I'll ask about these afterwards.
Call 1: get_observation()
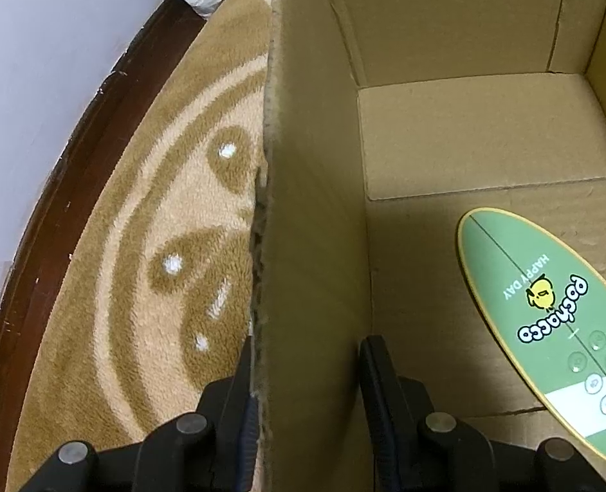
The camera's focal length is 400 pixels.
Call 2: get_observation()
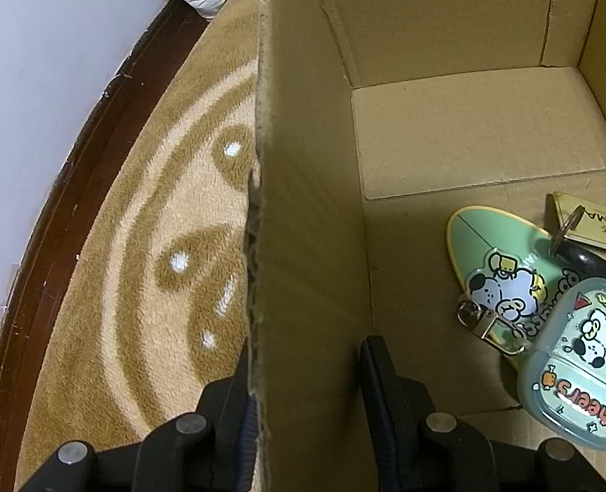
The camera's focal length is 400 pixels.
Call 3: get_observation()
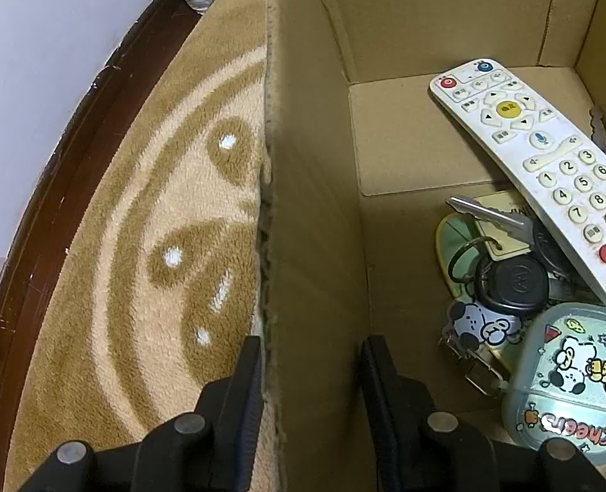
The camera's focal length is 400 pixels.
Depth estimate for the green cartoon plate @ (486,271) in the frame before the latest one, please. Close to 0.148 m.
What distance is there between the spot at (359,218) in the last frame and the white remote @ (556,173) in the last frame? Roughly 0.083 m in a straight line.
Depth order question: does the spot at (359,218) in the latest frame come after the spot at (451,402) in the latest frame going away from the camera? Yes
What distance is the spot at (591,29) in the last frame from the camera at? Its depth is about 0.136 m.
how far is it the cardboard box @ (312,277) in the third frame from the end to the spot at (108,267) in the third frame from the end The distance is about 0.195 m.
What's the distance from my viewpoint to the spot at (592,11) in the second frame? Roughly 0.127 m.
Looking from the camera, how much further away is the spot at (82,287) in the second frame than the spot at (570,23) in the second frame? Looks like 0.110 m.
